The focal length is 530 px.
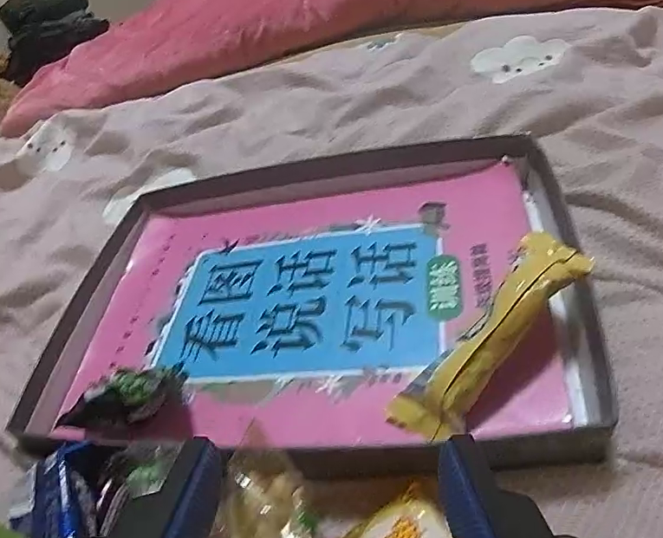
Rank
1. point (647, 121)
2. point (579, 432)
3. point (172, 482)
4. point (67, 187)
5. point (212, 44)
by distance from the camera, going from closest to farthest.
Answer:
point (172, 482) < point (579, 432) < point (647, 121) < point (67, 187) < point (212, 44)

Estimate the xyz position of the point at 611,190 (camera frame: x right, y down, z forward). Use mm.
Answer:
(172, -51, 294)

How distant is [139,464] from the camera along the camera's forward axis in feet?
0.683

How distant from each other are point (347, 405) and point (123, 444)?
0.353 feet

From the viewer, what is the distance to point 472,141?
1.145 feet

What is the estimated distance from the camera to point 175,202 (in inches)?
16.25

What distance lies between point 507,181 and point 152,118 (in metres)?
0.399

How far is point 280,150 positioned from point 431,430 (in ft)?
1.012

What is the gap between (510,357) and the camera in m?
0.240

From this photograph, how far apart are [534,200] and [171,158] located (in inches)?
13.15

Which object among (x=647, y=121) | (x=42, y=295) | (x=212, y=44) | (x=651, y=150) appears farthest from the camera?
(x=212, y=44)

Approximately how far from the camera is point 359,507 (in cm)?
20.7

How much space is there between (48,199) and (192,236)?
0.232 metres

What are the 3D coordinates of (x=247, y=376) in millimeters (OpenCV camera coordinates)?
(-45, 57, 276)

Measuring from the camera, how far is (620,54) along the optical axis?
424 millimetres

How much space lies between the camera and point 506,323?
219mm

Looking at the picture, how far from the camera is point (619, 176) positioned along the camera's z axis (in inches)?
11.76

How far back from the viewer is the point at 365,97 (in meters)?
0.460

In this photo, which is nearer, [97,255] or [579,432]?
[579,432]

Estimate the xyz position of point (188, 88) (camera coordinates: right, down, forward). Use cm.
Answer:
(-17.2, -22.1, 60.5)

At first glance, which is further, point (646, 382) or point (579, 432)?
point (646, 382)

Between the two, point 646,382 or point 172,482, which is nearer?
point 172,482

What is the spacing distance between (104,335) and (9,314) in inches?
4.84
